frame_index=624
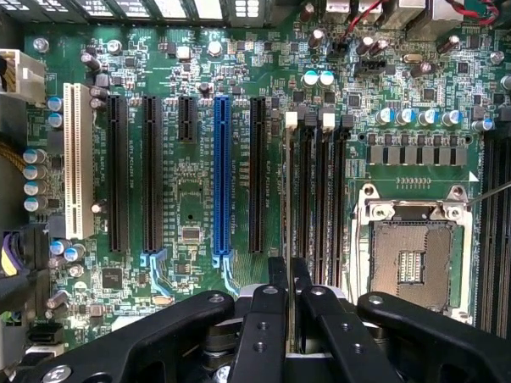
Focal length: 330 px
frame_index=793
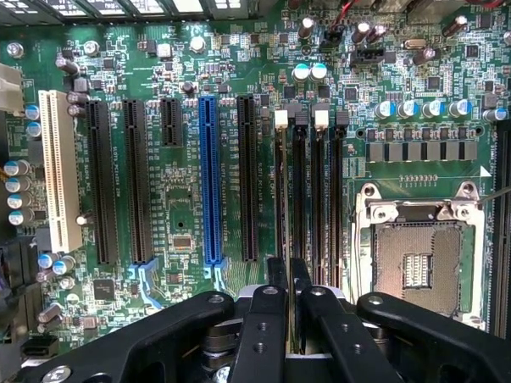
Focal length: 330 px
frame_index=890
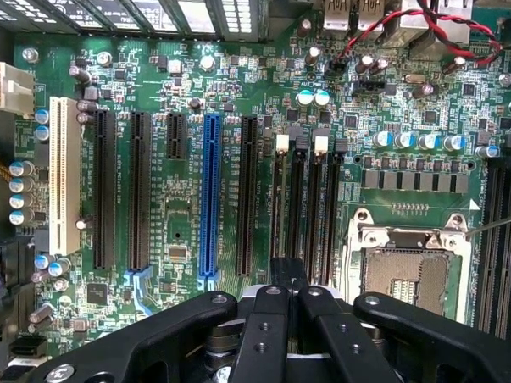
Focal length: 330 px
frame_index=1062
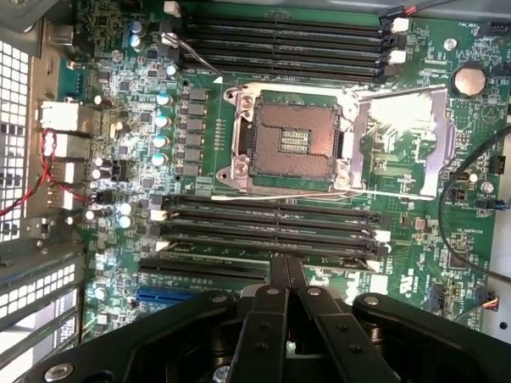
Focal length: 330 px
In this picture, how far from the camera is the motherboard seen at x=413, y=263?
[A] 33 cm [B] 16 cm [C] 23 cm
[C]

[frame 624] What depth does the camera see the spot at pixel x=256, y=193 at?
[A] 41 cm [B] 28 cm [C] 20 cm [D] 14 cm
[C]

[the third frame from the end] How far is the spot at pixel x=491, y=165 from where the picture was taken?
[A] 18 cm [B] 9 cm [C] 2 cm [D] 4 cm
[A]

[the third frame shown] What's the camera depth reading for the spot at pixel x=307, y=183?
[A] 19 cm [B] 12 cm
[A]

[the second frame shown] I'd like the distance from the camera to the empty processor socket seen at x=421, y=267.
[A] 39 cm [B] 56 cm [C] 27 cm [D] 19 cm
[D]

